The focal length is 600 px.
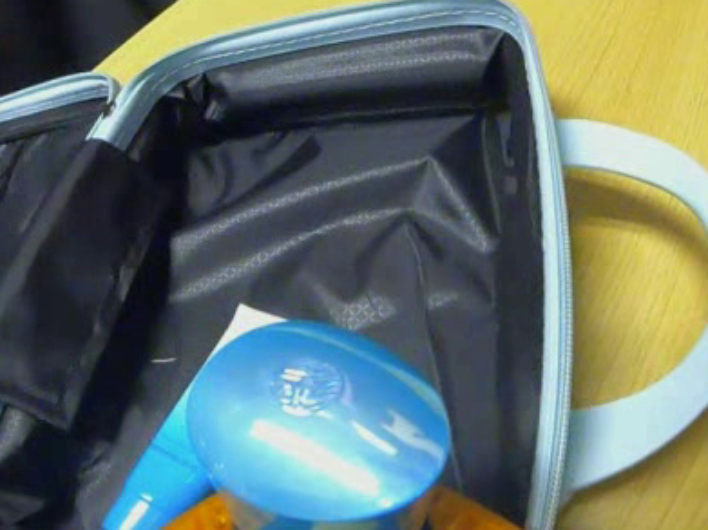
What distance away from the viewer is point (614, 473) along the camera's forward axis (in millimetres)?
160

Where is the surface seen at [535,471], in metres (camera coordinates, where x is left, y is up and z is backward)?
(-0.050, -0.064, -0.144)

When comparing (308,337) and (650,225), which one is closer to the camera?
(308,337)

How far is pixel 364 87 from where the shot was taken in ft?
0.959

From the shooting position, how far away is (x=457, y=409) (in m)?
0.228

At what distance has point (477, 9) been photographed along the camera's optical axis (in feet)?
0.825

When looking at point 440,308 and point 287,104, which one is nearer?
point 440,308

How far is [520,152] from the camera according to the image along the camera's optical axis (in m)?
0.231

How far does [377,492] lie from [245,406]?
0.90 inches

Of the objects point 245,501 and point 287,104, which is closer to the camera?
point 245,501

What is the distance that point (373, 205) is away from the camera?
28.7 cm

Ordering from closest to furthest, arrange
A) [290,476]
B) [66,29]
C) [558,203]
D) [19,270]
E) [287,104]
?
[290,476] < [558,203] < [19,270] < [287,104] < [66,29]

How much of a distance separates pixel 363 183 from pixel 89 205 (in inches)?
5.47

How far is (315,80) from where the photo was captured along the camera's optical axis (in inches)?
11.72

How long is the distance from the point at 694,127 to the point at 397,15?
0.575ft

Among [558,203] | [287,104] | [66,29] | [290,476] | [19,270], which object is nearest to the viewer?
[290,476]

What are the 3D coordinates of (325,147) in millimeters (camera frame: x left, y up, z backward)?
(16, 74, -317)

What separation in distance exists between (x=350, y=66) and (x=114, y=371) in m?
0.214

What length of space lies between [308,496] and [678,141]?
0.290 meters

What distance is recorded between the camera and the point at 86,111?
1.054ft

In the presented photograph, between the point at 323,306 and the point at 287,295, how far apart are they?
2.0 cm

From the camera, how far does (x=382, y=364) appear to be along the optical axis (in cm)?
8.5

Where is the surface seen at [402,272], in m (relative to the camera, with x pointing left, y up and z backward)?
(-0.022, -0.004, -0.266)
